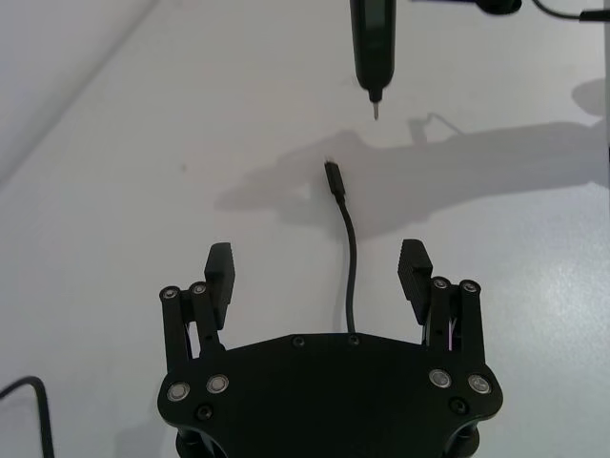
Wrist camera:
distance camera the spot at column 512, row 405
22.5 cm

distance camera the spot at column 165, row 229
32.6 cm

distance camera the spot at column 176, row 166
36.2 cm

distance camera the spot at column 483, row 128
33.9 cm

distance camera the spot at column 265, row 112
38.6 cm

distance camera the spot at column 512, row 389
23.0 cm

